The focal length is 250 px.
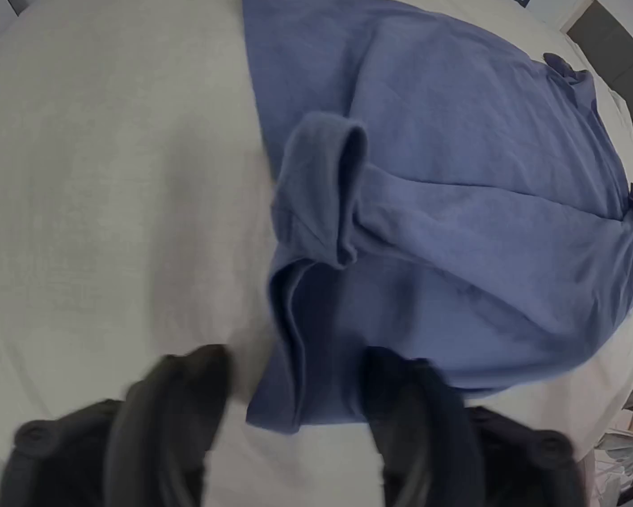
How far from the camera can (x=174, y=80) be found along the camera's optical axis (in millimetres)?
121

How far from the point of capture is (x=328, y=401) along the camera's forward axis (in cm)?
12.8

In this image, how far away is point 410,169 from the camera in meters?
0.17

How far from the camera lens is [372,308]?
0.15 meters

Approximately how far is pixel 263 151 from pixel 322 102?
0.150ft

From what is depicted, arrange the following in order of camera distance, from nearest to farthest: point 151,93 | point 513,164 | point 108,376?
point 108,376 < point 151,93 < point 513,164

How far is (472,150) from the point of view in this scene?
15.5cm

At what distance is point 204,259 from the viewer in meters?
0.11

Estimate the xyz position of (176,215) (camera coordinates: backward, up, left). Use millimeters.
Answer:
(-111, 18, 68)

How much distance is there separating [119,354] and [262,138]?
0.14 metres

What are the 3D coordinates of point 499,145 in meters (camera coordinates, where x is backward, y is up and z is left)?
(-0.145, 0.077, -0.136)

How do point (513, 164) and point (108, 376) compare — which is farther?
point (513, 164)

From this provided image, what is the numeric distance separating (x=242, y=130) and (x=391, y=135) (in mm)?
111

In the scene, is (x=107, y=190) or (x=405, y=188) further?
(x=405, y=188)

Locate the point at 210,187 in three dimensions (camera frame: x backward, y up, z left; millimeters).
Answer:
(-115, 32, 52)

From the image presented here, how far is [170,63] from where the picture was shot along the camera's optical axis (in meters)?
0.12

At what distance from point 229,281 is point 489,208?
191mm

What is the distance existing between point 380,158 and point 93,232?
0.19 meters

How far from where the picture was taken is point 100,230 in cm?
10.3

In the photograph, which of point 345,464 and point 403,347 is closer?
point 345,464

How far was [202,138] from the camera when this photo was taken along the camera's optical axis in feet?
0.39

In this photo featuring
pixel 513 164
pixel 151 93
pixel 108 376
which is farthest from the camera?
pixel 513 164

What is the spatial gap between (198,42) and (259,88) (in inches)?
3.04
